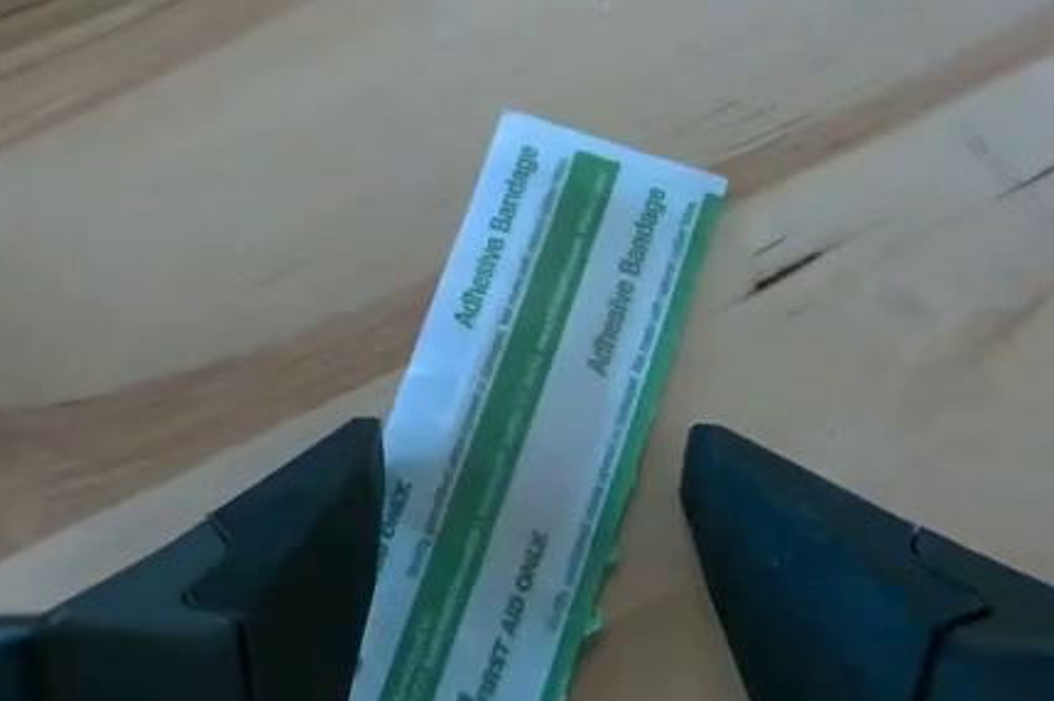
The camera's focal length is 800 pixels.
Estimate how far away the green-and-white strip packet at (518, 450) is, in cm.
10.7
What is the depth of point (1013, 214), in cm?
11.1
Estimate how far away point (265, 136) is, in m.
0.116
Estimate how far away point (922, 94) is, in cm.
11.5
